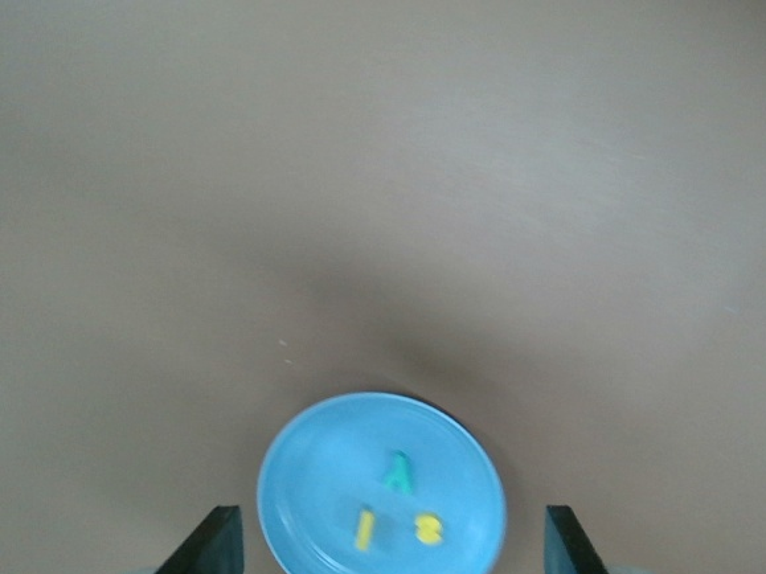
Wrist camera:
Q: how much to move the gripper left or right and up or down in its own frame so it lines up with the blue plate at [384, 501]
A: left: 0.026 m; down: 0.110 m
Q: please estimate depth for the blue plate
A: 0.429 m
